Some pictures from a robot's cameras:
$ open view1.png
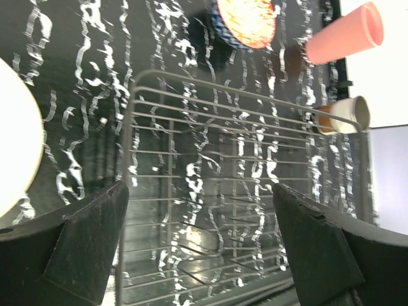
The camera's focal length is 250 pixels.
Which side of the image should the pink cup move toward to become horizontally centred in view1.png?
left
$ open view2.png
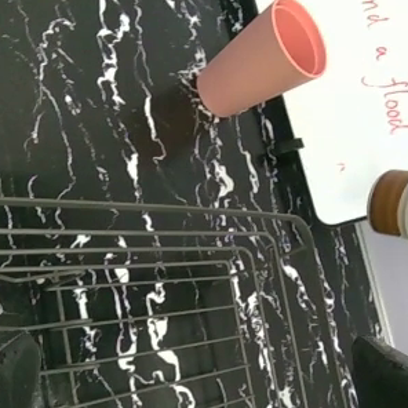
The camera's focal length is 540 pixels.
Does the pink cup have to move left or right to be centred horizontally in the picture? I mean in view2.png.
left
